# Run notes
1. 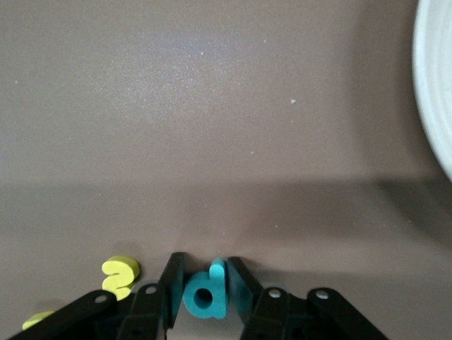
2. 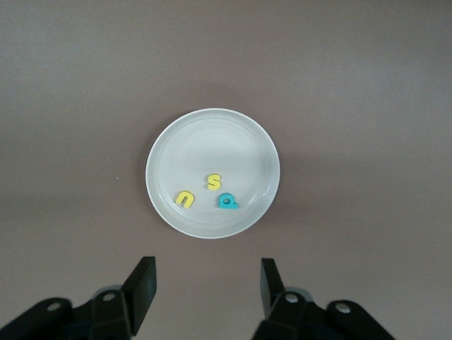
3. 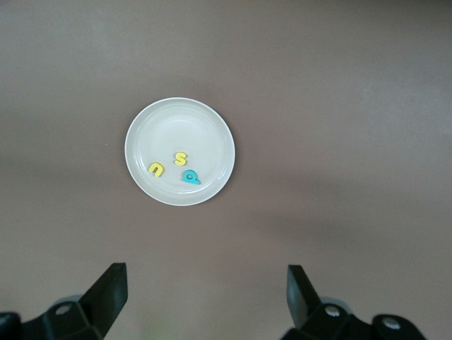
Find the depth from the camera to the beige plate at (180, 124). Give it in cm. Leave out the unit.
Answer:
49.9
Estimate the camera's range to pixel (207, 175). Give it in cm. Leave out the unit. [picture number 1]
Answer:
14.9
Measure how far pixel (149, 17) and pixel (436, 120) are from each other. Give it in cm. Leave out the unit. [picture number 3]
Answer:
54.8
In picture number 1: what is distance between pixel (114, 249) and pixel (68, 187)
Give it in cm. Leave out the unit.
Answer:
4.6
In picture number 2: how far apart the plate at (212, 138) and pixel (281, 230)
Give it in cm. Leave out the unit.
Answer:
20.1
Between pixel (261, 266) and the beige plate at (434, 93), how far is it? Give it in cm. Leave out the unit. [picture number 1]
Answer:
11.5
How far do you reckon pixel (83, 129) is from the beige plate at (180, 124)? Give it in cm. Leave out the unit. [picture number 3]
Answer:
18.2
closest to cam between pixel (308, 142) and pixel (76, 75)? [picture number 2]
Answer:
pixel (76, 75)
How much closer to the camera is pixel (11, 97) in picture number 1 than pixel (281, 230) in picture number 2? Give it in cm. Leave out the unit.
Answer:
30.9
